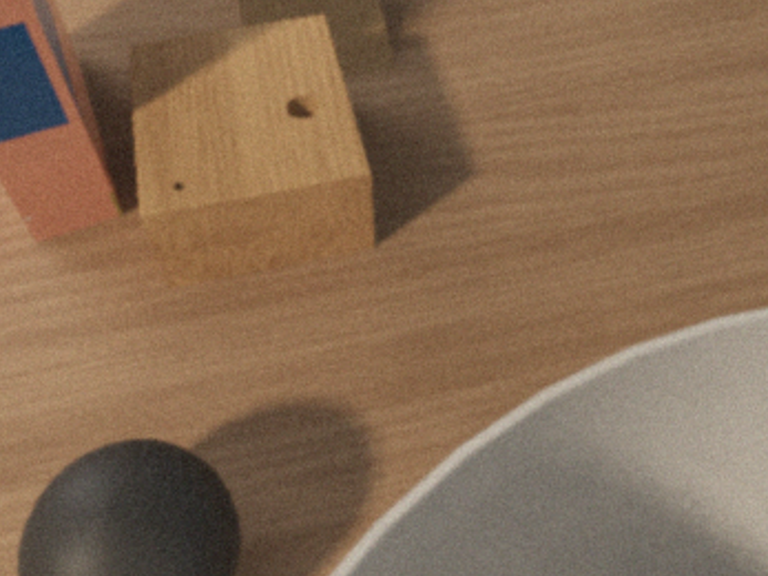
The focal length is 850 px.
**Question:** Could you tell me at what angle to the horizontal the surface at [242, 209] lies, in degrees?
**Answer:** 89 degrees.

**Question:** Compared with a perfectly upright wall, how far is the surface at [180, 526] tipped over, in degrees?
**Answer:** 52 degrees.

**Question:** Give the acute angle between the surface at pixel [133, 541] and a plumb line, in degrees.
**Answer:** 68 degrees.

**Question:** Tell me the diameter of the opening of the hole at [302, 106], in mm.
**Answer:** 12 mm.

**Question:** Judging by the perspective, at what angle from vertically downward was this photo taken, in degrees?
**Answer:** 32 degrees.

